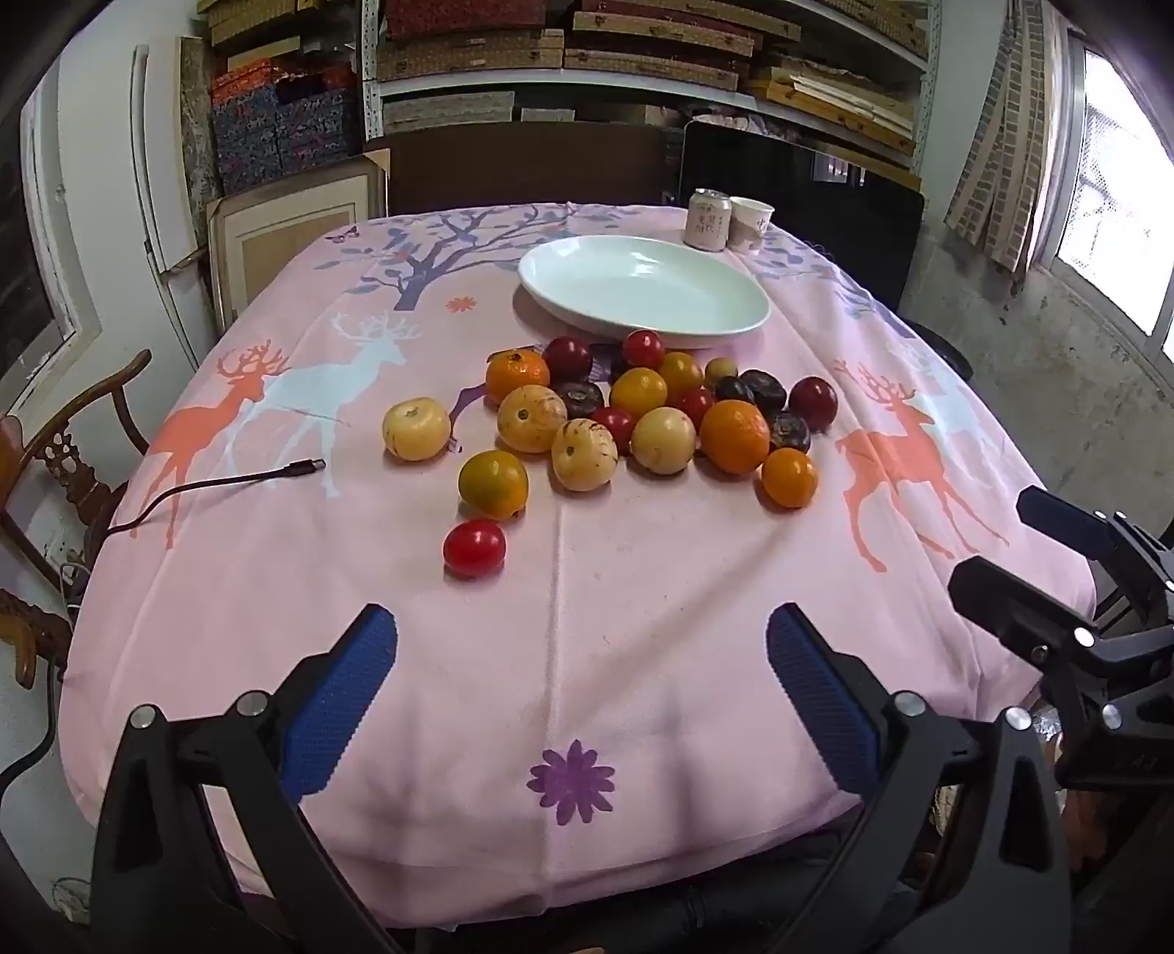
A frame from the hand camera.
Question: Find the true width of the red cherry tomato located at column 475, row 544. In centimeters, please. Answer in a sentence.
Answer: The real width of the red cherry tomato located at column 475, row 544 is roughly 3 centimeters.

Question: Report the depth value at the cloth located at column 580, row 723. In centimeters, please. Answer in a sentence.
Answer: The depth of the cloth located at column 580, row 723 is 17 centimeters.

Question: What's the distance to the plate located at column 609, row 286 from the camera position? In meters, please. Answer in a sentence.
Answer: The plate located at column 609, row 286 sits 0.45 meters from the camera.

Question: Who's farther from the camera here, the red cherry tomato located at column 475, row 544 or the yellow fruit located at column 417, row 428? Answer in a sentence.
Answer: Of the red cherry tomato located at column 475, row 544 and the yellow fruit located at column 417, row 428, the one farther from the camera is the yellow fruit.

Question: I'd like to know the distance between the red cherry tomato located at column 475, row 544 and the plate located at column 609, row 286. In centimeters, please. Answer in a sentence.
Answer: The direct distance between the red cherry tomato located at column 475, row 544 and the plate located at column 609, row 286 works out to 35 centimeters.

